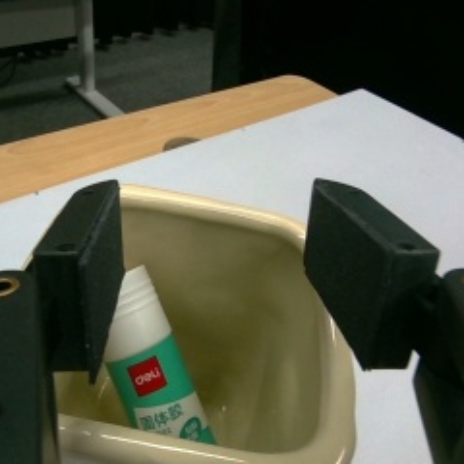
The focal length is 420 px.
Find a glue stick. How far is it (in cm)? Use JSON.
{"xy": [144, 360], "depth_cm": 13.4}
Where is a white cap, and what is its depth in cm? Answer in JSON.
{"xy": [142, 327], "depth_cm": 13.5}
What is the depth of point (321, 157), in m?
0.375
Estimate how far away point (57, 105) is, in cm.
170.9
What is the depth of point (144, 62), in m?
2.118
